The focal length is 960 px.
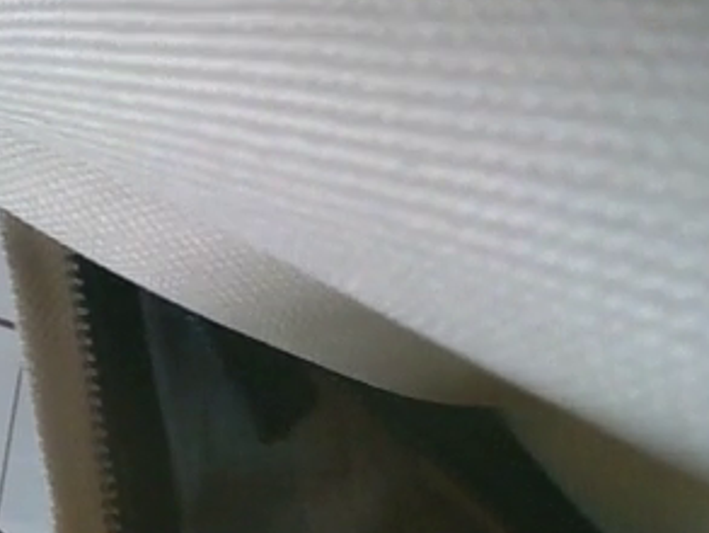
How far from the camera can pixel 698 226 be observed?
0.05 meters

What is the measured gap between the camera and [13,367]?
1.562 feet

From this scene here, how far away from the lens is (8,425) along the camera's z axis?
1.531 feet

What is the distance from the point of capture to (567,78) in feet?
0.18

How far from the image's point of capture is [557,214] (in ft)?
0.18

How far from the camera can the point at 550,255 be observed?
5.7 cm

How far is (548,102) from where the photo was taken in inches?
2.17
